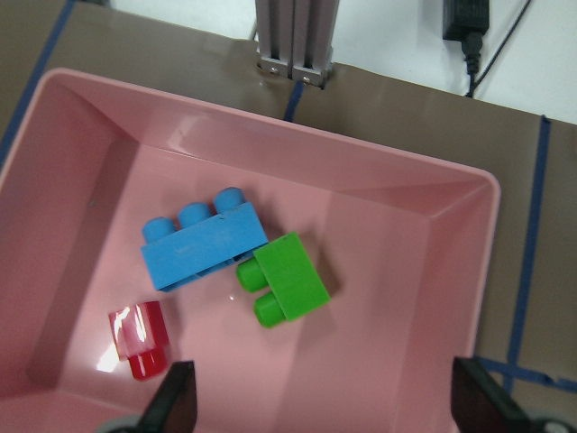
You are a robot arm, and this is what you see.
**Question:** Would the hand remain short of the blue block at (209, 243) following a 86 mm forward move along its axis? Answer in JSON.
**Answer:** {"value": true}

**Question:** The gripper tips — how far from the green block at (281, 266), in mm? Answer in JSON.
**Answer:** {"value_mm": 173}

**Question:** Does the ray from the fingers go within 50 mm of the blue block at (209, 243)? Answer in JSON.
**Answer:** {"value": false}

